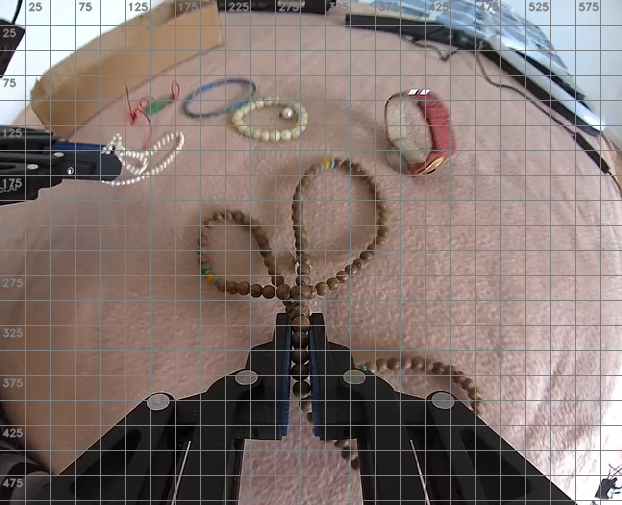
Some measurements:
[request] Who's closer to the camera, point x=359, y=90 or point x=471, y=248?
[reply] It's point x=471, y=248.
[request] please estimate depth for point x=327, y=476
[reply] I'd say 10.8 centimetres.
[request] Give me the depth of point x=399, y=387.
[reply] It's 12.8 centimetres away.
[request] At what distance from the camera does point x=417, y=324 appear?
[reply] Depth: 14.2 centimetres.
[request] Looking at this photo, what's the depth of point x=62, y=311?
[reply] Depth: 14.1 centimetres.
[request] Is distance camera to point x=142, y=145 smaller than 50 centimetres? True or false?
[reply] true
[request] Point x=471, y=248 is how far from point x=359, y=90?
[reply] About 17.2 centimetres apart.
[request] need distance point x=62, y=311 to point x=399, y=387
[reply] My estimate is 22.0 centimetres.
